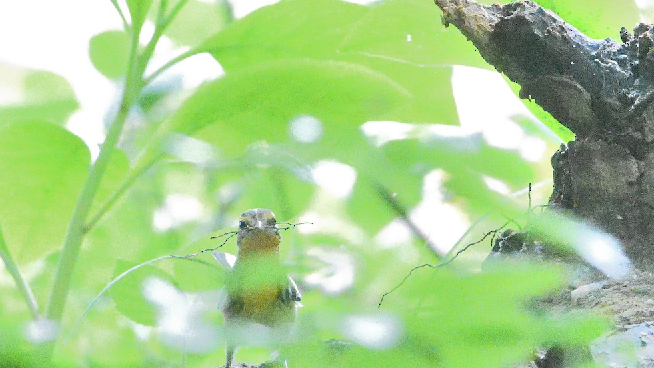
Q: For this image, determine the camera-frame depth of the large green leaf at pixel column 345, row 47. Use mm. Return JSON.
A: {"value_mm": 836}
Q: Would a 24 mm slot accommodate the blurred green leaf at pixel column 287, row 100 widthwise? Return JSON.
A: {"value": false}
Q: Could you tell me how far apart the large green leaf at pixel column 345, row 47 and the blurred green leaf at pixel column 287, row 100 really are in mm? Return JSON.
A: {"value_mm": 153}
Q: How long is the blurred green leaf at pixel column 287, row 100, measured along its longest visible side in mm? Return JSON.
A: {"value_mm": 178}
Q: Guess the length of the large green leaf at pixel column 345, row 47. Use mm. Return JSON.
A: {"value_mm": 216}
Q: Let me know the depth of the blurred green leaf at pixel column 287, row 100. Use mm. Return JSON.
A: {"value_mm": 708}
